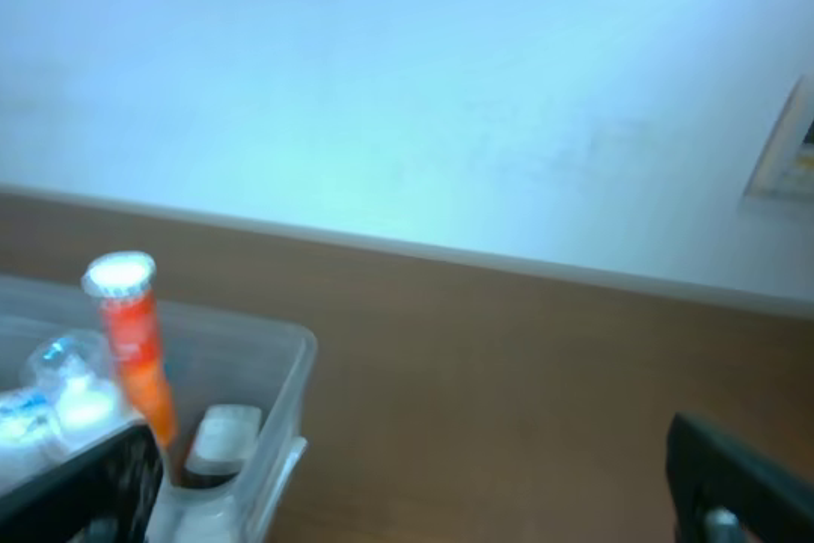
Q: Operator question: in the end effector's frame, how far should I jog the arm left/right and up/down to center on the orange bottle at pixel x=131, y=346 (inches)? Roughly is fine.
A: Left by 6 inches / down by 4 inches
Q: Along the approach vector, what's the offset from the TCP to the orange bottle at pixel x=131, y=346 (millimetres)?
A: 172 millimetres
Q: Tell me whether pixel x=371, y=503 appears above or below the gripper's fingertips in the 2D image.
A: Below
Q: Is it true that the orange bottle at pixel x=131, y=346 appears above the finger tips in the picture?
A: Yes
